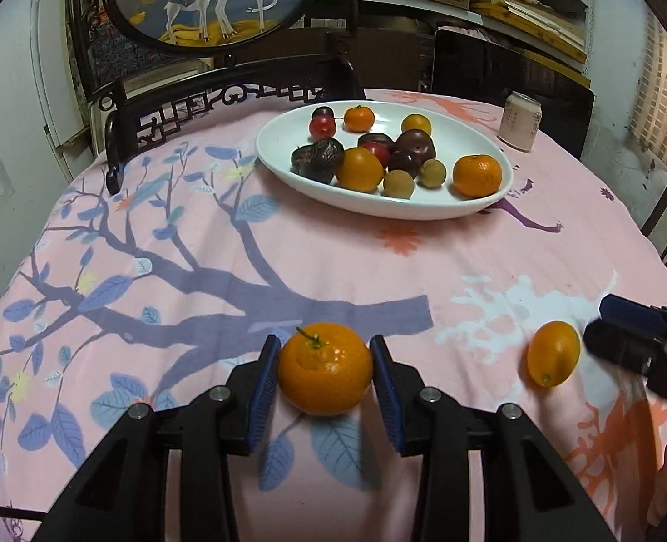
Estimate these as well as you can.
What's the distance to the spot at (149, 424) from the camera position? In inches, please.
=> 2.3 in.
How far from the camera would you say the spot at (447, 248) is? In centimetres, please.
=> 19.0 cm.
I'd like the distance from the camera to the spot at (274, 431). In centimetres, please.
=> 11.2 cm.
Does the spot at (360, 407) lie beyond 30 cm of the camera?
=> Nope.
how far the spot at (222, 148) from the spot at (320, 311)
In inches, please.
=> 9.7 in.
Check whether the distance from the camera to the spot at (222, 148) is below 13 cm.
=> Nope.
